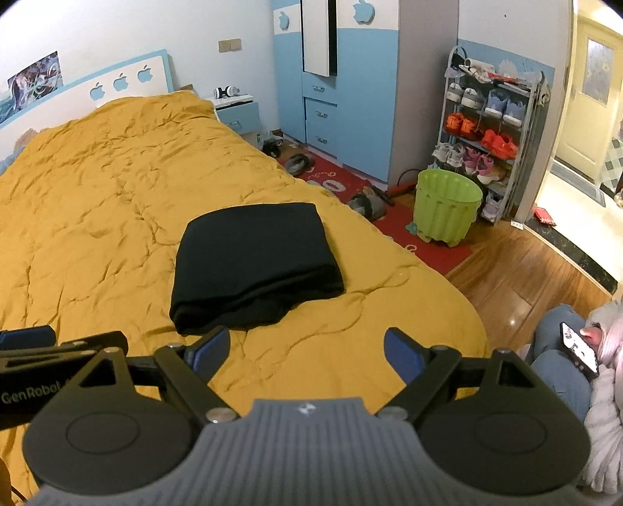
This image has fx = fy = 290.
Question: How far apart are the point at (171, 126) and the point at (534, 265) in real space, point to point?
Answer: 6.6 feet.

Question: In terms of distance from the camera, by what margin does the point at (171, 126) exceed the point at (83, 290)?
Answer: 2.4 feet.

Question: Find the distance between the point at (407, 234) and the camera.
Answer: 4.6 feet.

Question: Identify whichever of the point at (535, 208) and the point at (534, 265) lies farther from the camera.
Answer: The point at (535, 208).

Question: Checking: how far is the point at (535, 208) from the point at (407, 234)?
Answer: 3.5 feet.

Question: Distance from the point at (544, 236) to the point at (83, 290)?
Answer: 7.2 feet.

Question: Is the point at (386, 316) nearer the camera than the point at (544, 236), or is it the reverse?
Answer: The point at (386, 316).

